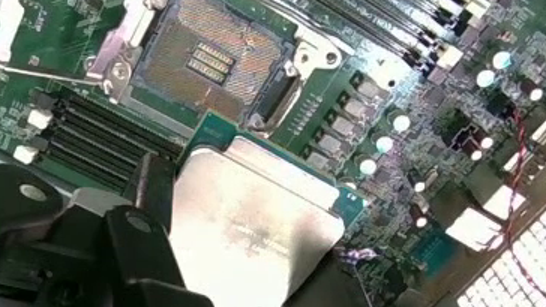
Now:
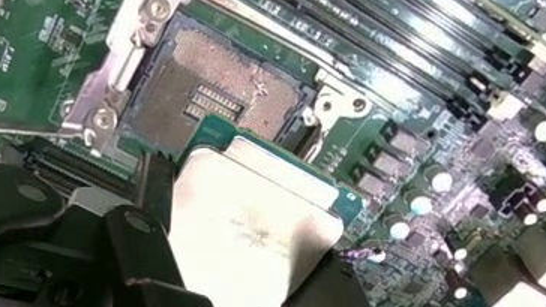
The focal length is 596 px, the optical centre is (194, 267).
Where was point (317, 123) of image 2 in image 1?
[296, 74]
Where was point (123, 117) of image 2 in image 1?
[136, 70]
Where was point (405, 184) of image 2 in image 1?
[372, 127]
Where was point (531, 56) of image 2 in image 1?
[470, 15]
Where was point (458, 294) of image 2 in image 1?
[419, 223]
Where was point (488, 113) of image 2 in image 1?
[437, 63]
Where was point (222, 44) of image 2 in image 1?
[218, 7]
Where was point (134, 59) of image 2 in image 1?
[145, 19]
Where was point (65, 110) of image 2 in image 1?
[88, 64]
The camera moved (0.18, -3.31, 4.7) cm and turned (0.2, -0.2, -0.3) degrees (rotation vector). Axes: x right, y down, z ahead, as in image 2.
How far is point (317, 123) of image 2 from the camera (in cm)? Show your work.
Same point in image 1: (296, 74)
Lens distortion: small
With the camera's turn undone = (296, 74) rotated by (-0.2, 0.2, 0.3) degrees = (299, 77)
Disparity in y = 77 - 123 = -46 px
Pixels from centre = 77 - 267 = -190 px
Depth = (focal length · move down - pixels from centre · move ahead) / disparity = (596 · (-3.31) - (-190) · 4.7) / (-46) = (-1972.76 - (-893)) / (-46) = -1079.76 / (-46) = 23.5 cm
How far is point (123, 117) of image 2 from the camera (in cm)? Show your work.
Same point in image 1: (136, 70)
Lens distortion: small
With the camera's turn undone = (136, 70) rotated by (-0.2, 0.2, 0.3) degrees = (139, 72)
Disparity in y = 72 - 117 = -45 px
Pixels from centre = 72 - 267 = -195 px
Depth = (focal length · move down - pixels from centre · move ahead) / disparity = (596 · (-3.31) - (-195) · 4.7) / (-45) = (-1972.76 - (-916.5)) / (-45) = -1056.26 / (-45) = 23.5 cm
